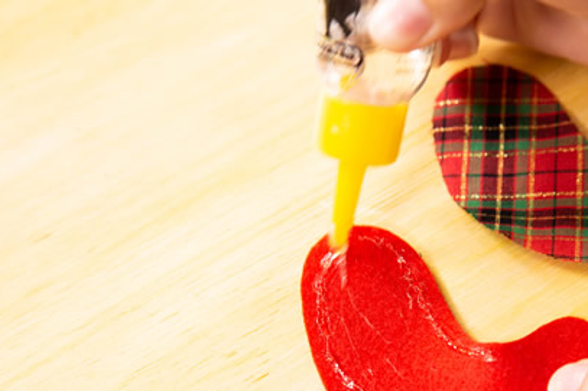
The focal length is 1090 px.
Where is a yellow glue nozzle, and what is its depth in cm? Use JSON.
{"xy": [357, 150], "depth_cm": 25.0}
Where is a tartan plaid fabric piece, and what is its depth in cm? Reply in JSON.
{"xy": [532, 169], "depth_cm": 28.9}
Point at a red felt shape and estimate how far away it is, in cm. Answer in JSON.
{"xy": [435, 362], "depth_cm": 26.5}
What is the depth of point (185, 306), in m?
0.277
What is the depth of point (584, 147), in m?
0.291
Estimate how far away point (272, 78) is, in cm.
30.8
